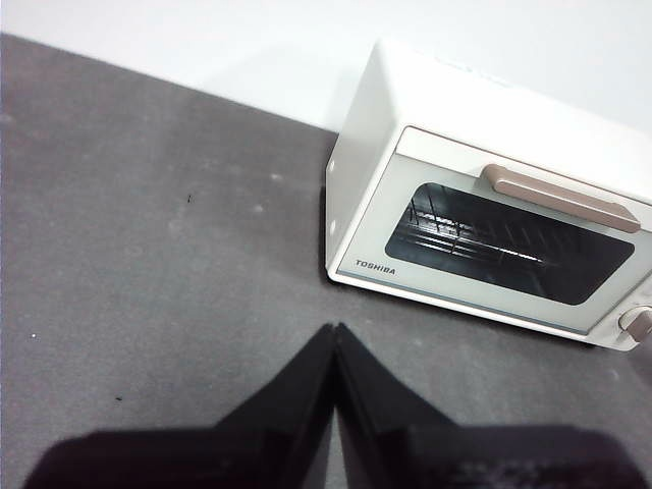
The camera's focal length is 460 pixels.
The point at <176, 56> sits 65.9 centimeters from the camera.
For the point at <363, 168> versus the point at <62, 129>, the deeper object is the point at <62, 129>.
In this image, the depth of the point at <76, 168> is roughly 47.6 centimeters.
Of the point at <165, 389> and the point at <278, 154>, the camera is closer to the point at <165, 389>.
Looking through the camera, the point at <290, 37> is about 65.1 centimeters away.
